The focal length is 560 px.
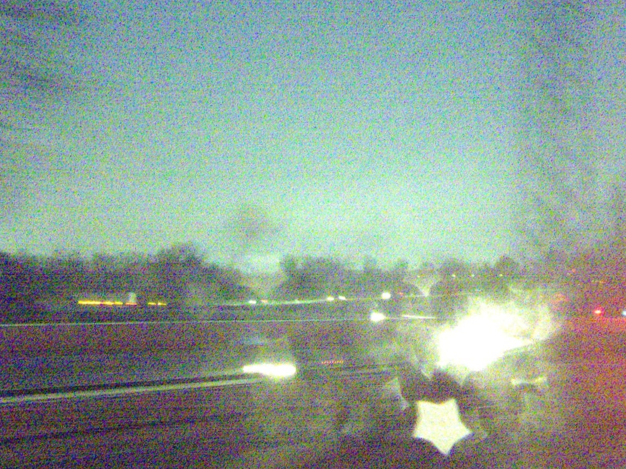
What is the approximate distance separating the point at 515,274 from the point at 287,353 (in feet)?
57.6

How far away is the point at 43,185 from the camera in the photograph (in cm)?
867

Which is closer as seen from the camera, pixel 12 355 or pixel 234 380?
pixel 12 355

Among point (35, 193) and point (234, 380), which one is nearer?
point (35, 193)

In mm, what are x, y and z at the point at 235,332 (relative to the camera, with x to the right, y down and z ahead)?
(-551, 673, 3948)

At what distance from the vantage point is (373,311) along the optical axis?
452 centimetres

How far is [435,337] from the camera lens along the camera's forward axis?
4.91 m

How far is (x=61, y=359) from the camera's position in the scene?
333 cm

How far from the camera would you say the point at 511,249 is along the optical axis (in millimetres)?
20212

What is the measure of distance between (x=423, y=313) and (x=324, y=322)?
1.04 metres

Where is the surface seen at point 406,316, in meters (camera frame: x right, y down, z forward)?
(0.81, 0.69, 4.81)

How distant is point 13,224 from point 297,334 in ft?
31.1

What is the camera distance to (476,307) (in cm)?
508

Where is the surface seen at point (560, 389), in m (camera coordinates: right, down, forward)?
(2.44, 1.48, 5.44)

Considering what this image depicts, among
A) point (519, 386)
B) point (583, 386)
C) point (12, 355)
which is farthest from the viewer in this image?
point (583, 386)

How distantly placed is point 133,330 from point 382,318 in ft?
6.47

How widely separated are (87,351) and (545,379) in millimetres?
4131

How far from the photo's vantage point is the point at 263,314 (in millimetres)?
4068

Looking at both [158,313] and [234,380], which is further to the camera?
[234,380]

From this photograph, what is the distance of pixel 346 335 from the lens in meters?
4.39

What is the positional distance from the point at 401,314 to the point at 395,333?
20cm

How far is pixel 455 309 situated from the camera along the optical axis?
498 centimetres

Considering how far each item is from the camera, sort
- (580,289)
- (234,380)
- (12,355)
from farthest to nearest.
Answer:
1. (234,380)
2. (580,289)
3. (12,355)
